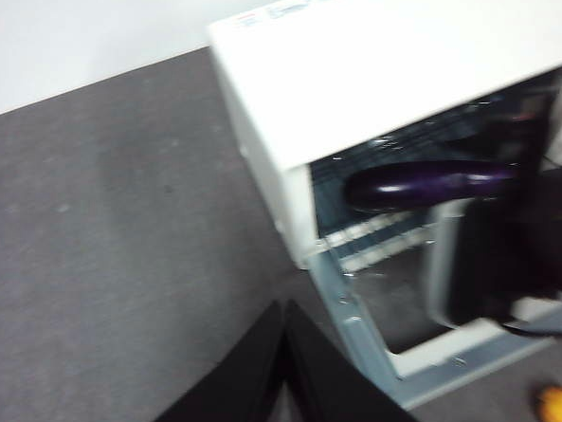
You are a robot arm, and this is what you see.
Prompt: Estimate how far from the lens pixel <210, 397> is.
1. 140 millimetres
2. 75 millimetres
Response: 2. 75 millimetres

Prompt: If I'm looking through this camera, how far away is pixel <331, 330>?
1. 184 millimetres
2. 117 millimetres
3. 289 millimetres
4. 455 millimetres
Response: 4. 455 millimetres

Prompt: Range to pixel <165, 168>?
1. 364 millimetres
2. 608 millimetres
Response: 2. 608 millimetres

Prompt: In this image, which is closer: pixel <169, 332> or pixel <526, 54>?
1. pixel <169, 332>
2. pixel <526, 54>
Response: 2. pixel <526, 54>

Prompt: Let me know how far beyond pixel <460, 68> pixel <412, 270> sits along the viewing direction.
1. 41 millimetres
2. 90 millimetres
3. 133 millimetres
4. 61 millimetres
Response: 3. 133 millimetres

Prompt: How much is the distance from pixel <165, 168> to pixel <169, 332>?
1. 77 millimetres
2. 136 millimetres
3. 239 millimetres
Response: 3. 239 millimetres

